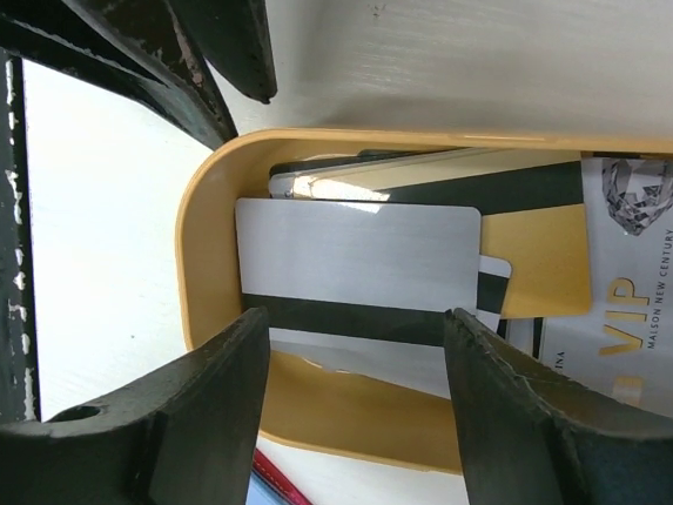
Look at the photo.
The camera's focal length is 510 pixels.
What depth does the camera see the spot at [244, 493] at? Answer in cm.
11.9cm or so.
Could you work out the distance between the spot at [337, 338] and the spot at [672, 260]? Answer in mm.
They're about 111mm apart.
